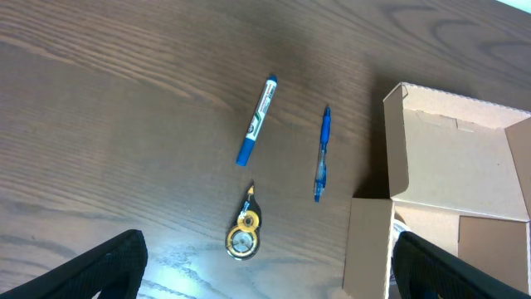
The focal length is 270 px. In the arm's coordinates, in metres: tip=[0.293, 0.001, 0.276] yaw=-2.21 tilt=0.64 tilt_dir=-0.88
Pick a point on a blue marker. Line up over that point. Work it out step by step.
Blue marker: at (255, 125)
Spot straight below the gripper: (229, 206)
Offset right in the image ~ 0.032 m
Offset up in the image ~ 0.113 m
Image right, in the arm's axes = (cos(yaw), sin(yaw)) = (cos(-2.21), sin(-2.21)) = (-0.597, -0.803)
Image up, in the arm's axes = (-sin(yaw), cos(yaw)) = (0.803, -0.597)
Move = offset right * image right + offset up * image up = 0.032 * (-0.597, -0.803) + 0.113 * (0.803, -0.597) = (0.072, -0.093) m
Goal = tip + move = (0.293, 0.001) + (0.072, -0.093) = (0.365, -0.092) m
Distance to move = sqrt(0.072**2 + (-0.093)**2) = 0.118 m
Lined up to begin with (within 0.02 m)? 0.118 >= 0.02, so no
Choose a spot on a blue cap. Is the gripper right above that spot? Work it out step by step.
Blue cap: at (247, 145)
Spot straight below the gripper: (229, 206)
Offset right in the image ~ 0.022 m
Offset up in the image ~ 0.084 m
Image right, in the arm's axes = (cos(yaw), sin(yaw)) = (cos(-2.21), sin(-2.21)) = (-0.597, -0.803)
Image up, in the arm's axes = (-sin(yaw), cos(yaw)) = (0.803, -0.597)
Move = offset right * image right + offset up * image up = 0.022 * (-0.597, -0.803) + 0.084 * (0.803, -0.597) = (0.054, -0.068) m
Goal = tip + move = (0.293, 0.001) + (0.054, -0.068) = (0.347, -0.067) m
Distance to move = sqrt(0.054**2 + (-0.068)**2) = 0.087 m
Lined up (within 0.02 m)? 0.087 >= 0.02, so no
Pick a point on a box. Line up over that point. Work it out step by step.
Box: at (458, 136)
Spot straight below the gripper: (229, 206)
Offset right in the image ~ 0.285 m
Offset up in the image ~ 0.093 m
Image right, in the arm's axes = (cos(yaw), sin(yaw)) = (cos(-2.21), sin(-2.21)) = (-0.597, -0.803)
Image up, in the arm's axes = (-sin(yaw), cos(yaw)) = (0.803, -0.597)
Move = offset right * image right + offset up * image up = 0.285 * (-0.597, -0.803) + 0.093 * (0.803, -0.597) = (-0.095, -0.284) m
Goal = tip + move = (0.293, 0.001) + (-0.095, -0.284) = (0.198, -0.283) m
Distance to move = sqrt((-0.095)**2 + (-0.284)**2) = 0.299 m
Lined up to begin with (within 0.02 m)? 0.299 >= 0.02, so no
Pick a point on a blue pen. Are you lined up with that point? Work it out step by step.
Blue pen: at (319, 185)
Spot straight below the gripper: (229, 206)
Offset right in the image ~ 0.130 m
Offset up in the image ~ 0.031 m
Image right, in the arm's axes = (cos(yaw), sin(yaw)) = (cos(-2.21), sin(-2.21)) = (-0.597, -0.803)
Image up, in the arm's axes = (-sin(yaw), cos(yaw)) = (0.803, -0.597)
Move = offset right * image right + offset up * image up = 0.130 * (-0.597, -0.803) + 0.031 * (0.803, -0.597) = (-0.053, -0.123) m
Goal = tip + move = (0.293, 0.001) + (-0.053, -0.123) = (0.240, -0.122) m
Distance to move = sqrt((-0.053)**2 + (-0.123)**2) = 0.134 m
Lined up (within 0.02 m)? 0.134 >= 0.02, so no
